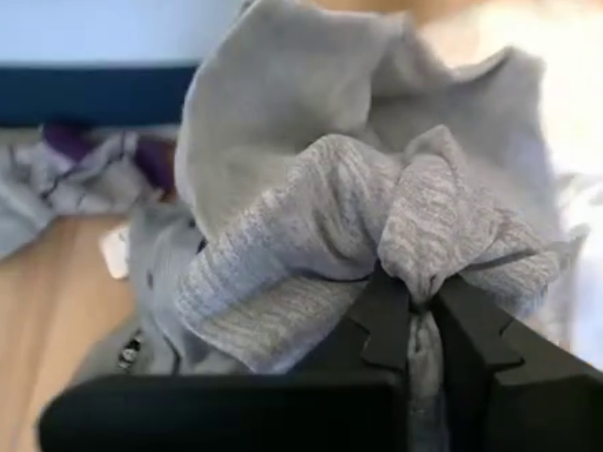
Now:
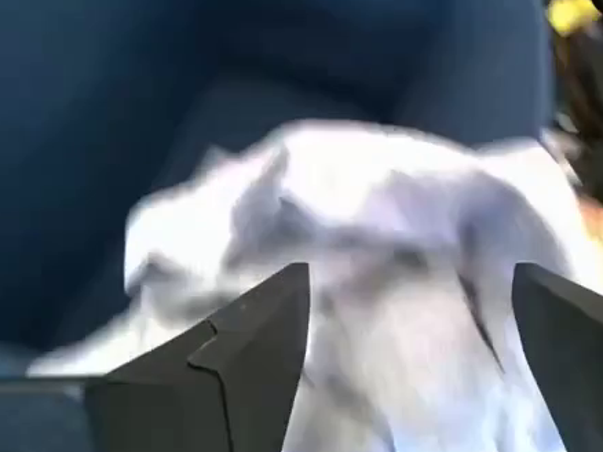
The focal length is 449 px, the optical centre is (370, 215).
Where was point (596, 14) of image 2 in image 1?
out of view
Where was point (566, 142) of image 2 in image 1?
out of view
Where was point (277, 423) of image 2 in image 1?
on the gripper
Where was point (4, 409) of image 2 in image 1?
on the gripper
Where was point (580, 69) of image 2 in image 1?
out of view
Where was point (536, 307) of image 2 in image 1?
on the gripper
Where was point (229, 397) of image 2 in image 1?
on the gripper
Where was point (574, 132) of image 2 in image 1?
out of view
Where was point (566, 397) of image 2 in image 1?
on the gripper
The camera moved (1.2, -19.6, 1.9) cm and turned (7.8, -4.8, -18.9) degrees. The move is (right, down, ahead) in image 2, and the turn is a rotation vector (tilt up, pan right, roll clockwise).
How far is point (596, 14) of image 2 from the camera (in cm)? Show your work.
In image 1: out of view, so can't triangulate
Depth ≈ 32.9 cm
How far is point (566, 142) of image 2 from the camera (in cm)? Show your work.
In image 1: out of view, so can't triangulate
Depth ≈ 29.7 cm
